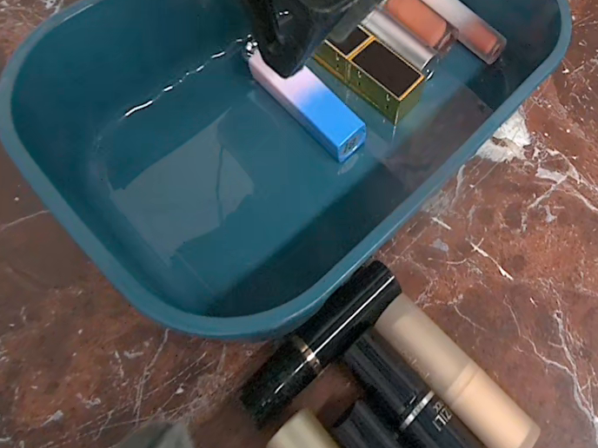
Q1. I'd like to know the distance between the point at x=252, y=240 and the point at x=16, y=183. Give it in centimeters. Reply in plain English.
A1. 11.3cm

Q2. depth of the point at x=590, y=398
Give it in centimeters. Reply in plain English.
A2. 26.9cm or so.

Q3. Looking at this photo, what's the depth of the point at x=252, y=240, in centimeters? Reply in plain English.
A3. Close to 30.6cm.

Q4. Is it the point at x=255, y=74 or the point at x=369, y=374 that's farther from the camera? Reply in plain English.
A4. I think the point at x=255, y=74.

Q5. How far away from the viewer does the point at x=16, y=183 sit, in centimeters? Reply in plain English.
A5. Its depth is about 32.7cm.

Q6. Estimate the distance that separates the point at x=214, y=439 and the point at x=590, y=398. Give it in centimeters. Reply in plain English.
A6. My estimate is 16.8cm.

